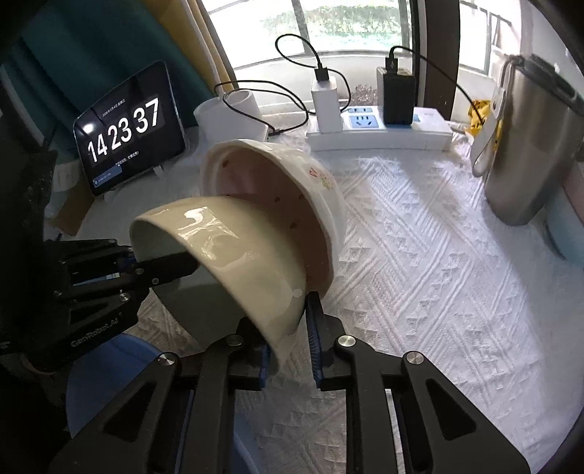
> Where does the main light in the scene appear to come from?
Daylight appears to come from the window at the back.
> Depth-wise, the spot at pixel [350, 358] or the spot at pixel [283, 167]: which comes first?
spot at pixel [350, 358]
> The spot at pixel [179, 146] — depth in centimetres? No need to be exact. Number only.
30
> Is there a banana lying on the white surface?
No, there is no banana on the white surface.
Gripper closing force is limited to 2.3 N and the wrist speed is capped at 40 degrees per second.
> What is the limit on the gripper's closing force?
2.3 N
> How far from the camera would you say the desk at [438, 255] is in centimetres? No need to be exact. Number only.
16
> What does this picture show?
A black gripper is holding a glossy cream-coloured curved object, possibly a bowl, over a white textured surface near a window, with a phone-like clock display, plugged-in chargers and a metal container around it.
> For this image, determine the depth of the spot at pixel [169, 107]. Report lengths in centimetres. No need to be exact. Number only.
27
